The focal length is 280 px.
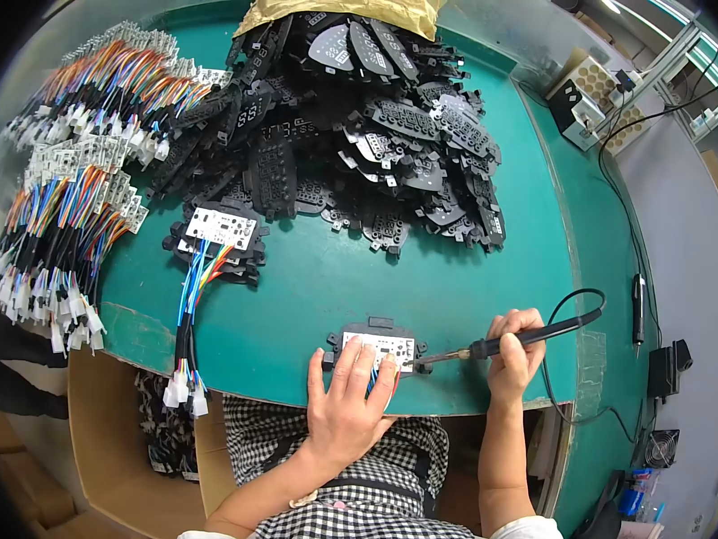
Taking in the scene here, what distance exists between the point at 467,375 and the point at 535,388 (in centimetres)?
13.4

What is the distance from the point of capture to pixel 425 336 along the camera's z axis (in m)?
0.318

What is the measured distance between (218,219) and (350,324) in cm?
19.3

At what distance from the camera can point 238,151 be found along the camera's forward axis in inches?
12.76

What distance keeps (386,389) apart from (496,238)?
0.273m

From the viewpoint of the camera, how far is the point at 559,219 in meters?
0.448

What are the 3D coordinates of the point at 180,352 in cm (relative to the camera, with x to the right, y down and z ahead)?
(-18.8, 8.4, 23.5)

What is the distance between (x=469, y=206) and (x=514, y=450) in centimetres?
34.0

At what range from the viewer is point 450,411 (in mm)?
296

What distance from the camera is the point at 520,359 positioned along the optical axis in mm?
216

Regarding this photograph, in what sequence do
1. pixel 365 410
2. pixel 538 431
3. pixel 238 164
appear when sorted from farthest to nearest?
pixel 538 431 > pixel 238 164 > pixel 365 410

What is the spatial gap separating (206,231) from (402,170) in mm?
235

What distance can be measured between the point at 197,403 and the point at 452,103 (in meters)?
0.517

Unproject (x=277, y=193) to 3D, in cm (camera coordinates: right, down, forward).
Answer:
(-10.1, -9.4, 32.4)

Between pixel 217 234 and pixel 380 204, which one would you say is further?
pixel 380 204

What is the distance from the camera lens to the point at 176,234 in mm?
271

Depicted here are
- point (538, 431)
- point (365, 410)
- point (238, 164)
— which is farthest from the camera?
point (538, 431)

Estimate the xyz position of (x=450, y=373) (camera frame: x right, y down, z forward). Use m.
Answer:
(0.113, 0.128, 0.310)

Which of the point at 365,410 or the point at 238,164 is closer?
the point at 365,410

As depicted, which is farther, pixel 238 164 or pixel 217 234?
pixel 238 164

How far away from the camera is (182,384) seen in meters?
0.227

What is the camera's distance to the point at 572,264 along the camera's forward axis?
1.399 ft

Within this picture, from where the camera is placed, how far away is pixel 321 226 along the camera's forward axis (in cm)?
33.9
